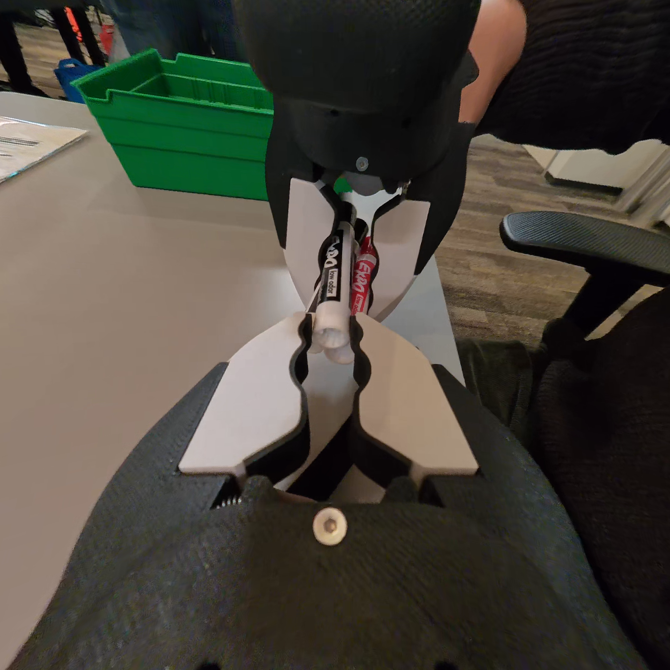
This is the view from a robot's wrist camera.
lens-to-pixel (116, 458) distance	0.17 metres
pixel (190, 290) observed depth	0.27 metres
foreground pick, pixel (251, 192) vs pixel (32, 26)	Pixel (251, 192)
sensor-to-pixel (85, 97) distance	0.28 metres
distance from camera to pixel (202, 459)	0.07 metres
